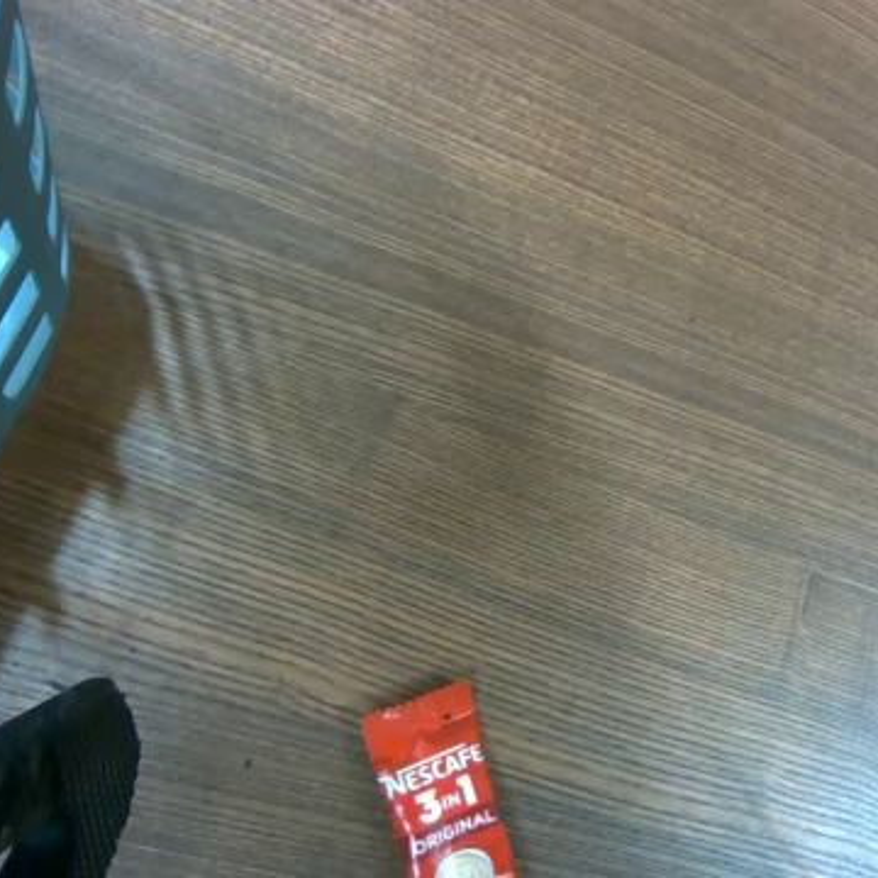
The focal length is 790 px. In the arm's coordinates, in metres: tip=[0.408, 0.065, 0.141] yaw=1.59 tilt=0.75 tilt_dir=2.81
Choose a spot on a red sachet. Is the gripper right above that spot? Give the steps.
Red sachet: at (423, 732)
Spot straight below the gripper: (371, 667)
Gap right in the image ≈ 0.016 m
Gap up in the image ≈ -0.018 m
Image right, in the arm's axes = (cos(yaw), sin(yaw)) = (cos(1.59), sin(1.59)) = (-0.019, 1.000)
Image up, in the arm's axes = (-sin(yaw), cos(yaw)) = (-1.000, -0.019)
Move = gap right × image right + gap up × image up = 0.016 × (-0.019, 1.000) + (-0.018) × (-1.000, -0.019) = (0.018, 0.016) m
Goal = tip + move = (0.408, 0.065) + (0.018, 0.016) = (0.426, 0.081) m
Distance to move = √(0.018² + 0.016²) = 0.024 m
Lined up (within 0.02 m)? 0.024 ≥ 0.02, so no
